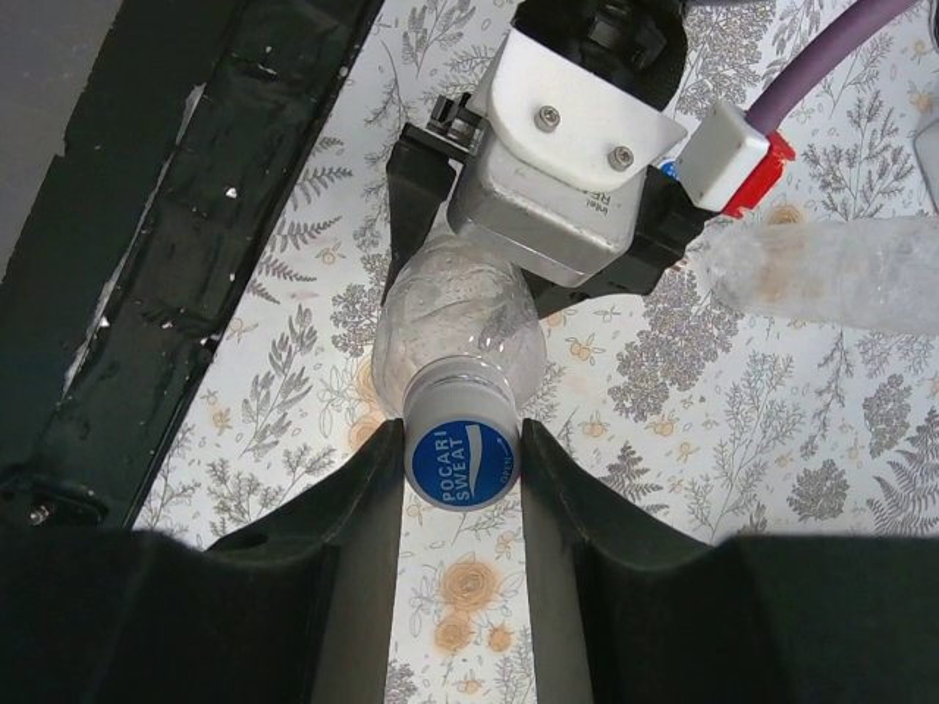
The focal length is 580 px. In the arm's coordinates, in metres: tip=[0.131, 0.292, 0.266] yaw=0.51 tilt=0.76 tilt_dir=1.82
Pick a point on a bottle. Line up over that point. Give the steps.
Bottle: at (458, 355)
Where the gripper would land: (464, 432)
Error right in the image ≈ 0.004 m
Error up in the image ≈ 0.016 m
Image right, in the arm's axes = (cos(yaw), sin(yaw)) = (cos(0.51), sin(0.51)) = (0.873, 0.488)
Image up, in the arm's axes = (-sin(yaw), cos(yaw)) = (-0.488, 0.873)
Move = error right × image right + error up × image up = 0.004 × (0.873, 0.488) + 0.016 × (-0.488, 0.873) = (-0.004, 0.016) m
Goal = tip + move = (0.131, 0.292) + (-0.004, 0.016) = (0.127, 0.308) m
Distance to move = √((-0.004)² + 0.016²) = 0.016 m
Lined up to begin with (within 0.02 m)? 0.016 < 0.02, so yes
